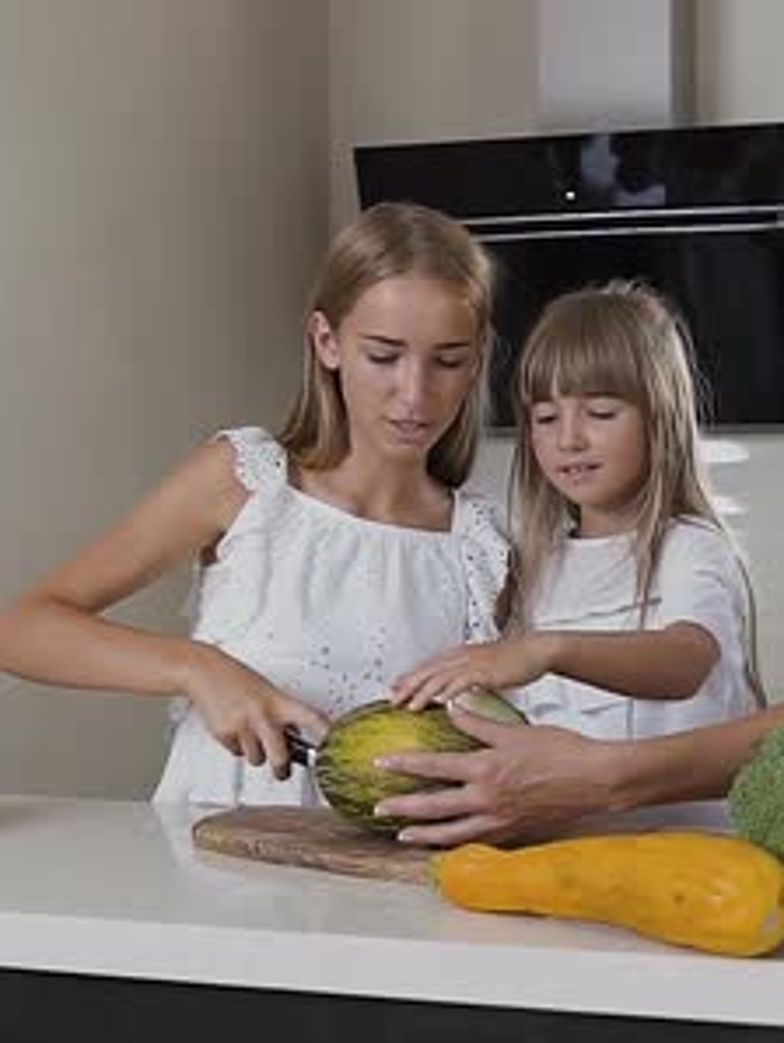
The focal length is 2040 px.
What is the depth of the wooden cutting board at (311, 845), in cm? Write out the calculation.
Endpoints: (196, 820), (432, 857)
Real size: about 18.2 cm
Size in pixels = sqrt((432 - 196)^2 + (857 - 820)^2) = 239 px
Distance = focal length * real size / size in pixels = 2040 * 18.2 / 239 = 155.3 cm
